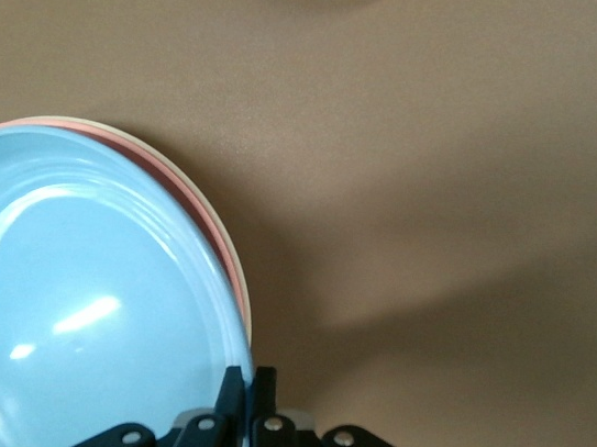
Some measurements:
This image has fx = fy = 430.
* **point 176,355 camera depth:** 0.187 meters
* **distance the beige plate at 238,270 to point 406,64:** 0.122 meters
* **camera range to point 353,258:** 0.212 meters
